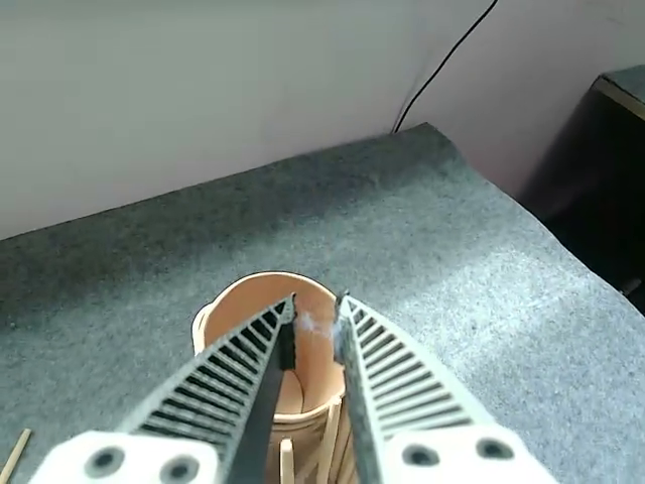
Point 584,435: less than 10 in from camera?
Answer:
No.
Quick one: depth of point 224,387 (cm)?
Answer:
9.4
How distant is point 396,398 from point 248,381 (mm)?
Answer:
32
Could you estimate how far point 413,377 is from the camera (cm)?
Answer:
9.4
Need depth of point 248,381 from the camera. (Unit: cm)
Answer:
9.9
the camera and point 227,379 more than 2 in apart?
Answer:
Yes.
